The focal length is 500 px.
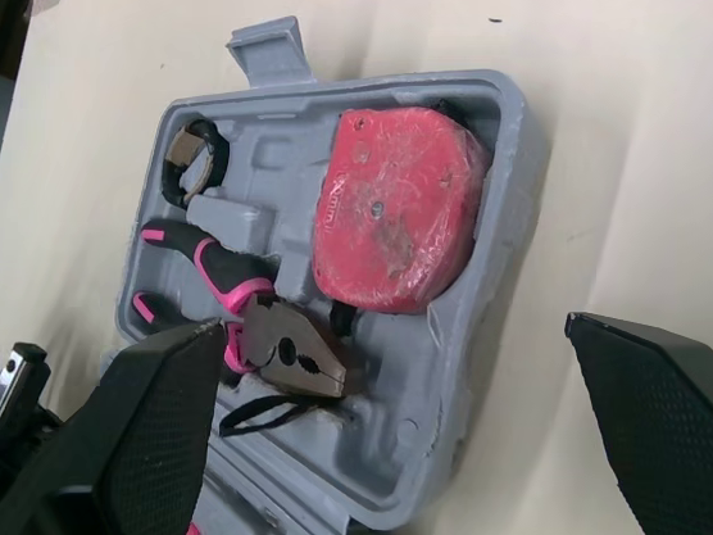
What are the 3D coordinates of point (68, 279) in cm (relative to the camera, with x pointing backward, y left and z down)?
(-37.4, 21.8, 0.9)

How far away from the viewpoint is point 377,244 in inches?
5.63

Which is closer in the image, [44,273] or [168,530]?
[168,530]

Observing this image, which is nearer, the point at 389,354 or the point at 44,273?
the point at 389,354

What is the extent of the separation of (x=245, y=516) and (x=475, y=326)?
11.0 cm

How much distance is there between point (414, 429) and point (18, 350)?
21.4 centimetres

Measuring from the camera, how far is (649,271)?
11.2 centimetres

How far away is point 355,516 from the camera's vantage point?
5.35 inches

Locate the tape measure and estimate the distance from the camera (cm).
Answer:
(398, 212), 13.9 cm

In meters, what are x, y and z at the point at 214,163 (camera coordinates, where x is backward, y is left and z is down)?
(-0.225, 0.063, -0.046)

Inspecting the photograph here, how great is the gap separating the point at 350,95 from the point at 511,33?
0.163 feet

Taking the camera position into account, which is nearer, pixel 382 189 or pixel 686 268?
pixel 686 268

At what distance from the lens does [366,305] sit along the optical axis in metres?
0.142

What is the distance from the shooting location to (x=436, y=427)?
0.406ft

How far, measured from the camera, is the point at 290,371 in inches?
6.40

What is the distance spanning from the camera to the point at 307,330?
161 mm

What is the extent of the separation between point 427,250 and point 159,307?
0.515ft

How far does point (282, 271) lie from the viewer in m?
0.179
